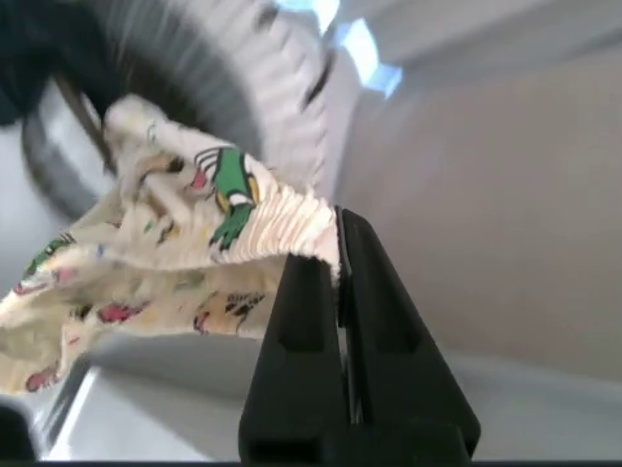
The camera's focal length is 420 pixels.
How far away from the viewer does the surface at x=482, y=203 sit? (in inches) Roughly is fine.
42 inches
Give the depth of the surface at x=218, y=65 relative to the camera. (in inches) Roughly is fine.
28 inches
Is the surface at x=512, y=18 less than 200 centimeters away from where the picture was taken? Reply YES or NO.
YES
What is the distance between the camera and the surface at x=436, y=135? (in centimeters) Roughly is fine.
124 centimeters
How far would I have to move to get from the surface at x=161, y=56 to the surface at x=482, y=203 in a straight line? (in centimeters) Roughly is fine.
81 centimeters
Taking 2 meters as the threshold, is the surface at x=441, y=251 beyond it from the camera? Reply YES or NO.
NO
